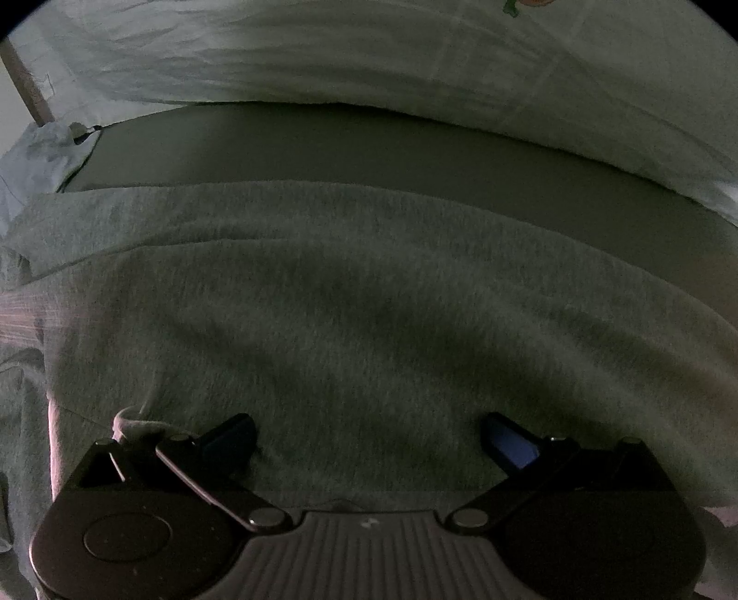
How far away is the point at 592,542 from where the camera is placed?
4.7 centimetres

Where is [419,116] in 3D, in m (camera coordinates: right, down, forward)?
(0.043, -0.196, 0.264)

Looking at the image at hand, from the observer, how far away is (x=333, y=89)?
251mm

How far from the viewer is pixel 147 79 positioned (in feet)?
0.863

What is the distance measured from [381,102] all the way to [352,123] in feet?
0.106

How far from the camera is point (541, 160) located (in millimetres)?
240

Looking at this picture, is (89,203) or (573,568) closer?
(573,568)

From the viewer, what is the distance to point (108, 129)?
1.117ft

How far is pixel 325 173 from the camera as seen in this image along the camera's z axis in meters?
0.230

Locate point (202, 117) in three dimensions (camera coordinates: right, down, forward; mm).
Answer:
(-190, -247, 301)

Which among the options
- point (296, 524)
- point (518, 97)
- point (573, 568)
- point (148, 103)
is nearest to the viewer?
point (573, 568)

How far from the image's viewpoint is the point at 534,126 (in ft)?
0.768

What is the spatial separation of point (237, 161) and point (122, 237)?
0.364 feet

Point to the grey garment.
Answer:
[369, 300]

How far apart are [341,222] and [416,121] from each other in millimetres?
157

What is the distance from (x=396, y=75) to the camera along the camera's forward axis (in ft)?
0.739

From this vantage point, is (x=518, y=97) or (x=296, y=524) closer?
(x=296, y=524)

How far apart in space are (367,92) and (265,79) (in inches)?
4.00
